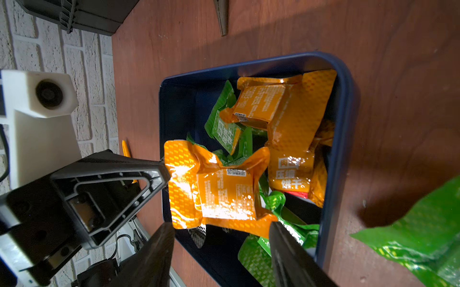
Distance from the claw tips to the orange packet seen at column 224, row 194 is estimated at 0.03m.
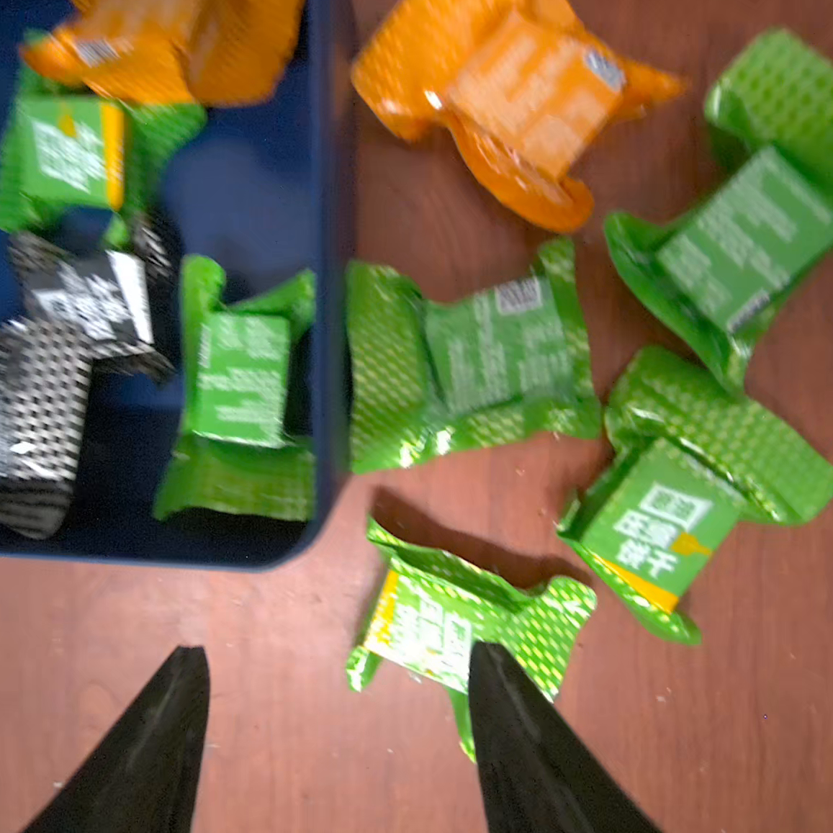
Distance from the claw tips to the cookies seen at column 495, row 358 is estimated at 0.10m.
